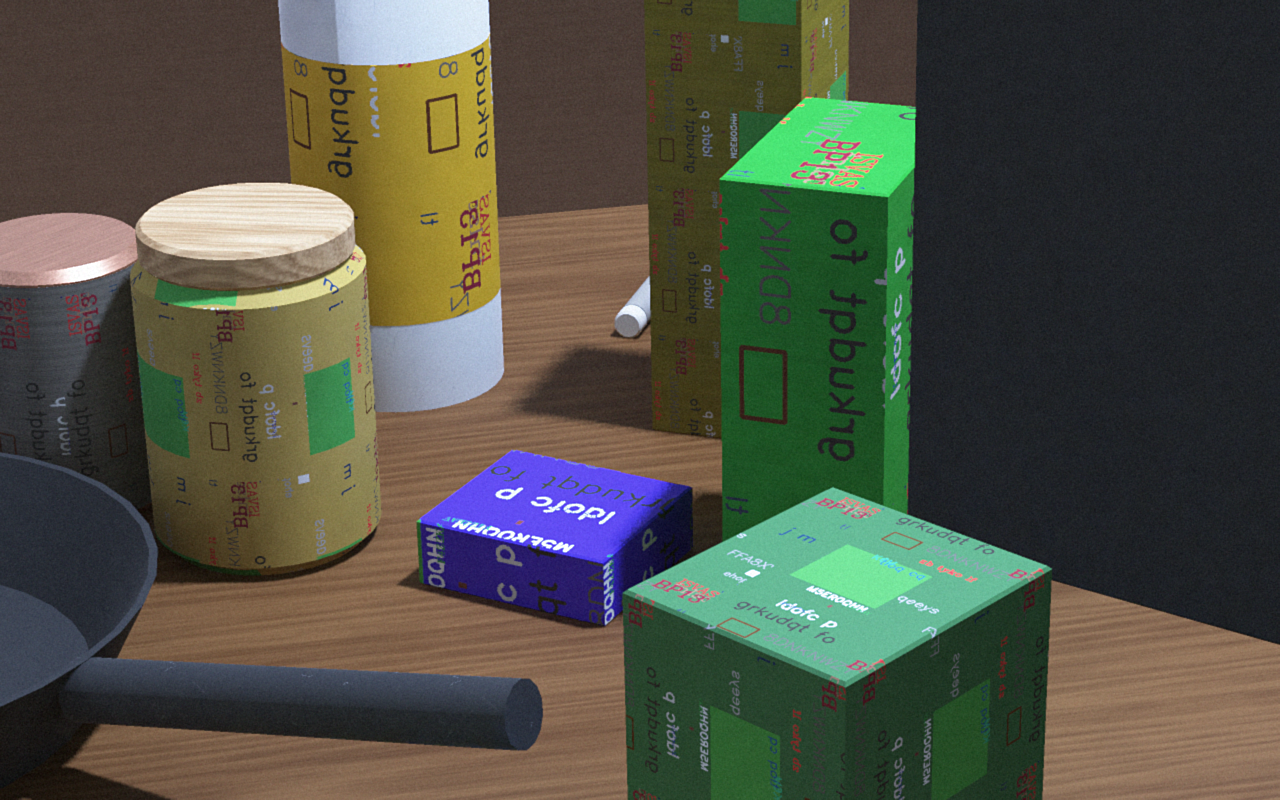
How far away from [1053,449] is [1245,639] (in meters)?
0.20

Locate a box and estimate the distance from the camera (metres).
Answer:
(817, 311), 0.989 metres

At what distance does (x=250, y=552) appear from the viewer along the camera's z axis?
1.07m

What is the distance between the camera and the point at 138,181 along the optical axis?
422.5cm

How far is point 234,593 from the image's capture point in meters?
1.07

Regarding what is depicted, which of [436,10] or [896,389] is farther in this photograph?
[436,10]

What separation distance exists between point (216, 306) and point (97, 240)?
9.7 cm

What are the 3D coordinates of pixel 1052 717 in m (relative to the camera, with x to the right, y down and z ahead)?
(0.141, 0.109, 0.970)

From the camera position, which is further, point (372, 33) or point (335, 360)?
point (372, 33)

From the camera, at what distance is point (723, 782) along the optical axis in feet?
2.03

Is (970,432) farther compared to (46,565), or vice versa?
(46,565)

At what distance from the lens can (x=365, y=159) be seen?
1.18m

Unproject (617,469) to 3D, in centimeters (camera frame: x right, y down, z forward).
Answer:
(-0.9, 2.9, 116.2)

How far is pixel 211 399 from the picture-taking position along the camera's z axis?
1.05m

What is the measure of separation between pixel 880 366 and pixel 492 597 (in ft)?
0.58

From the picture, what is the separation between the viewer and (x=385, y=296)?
1199mm

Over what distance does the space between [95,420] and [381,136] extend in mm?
172

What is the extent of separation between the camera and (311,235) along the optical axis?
1043 mm
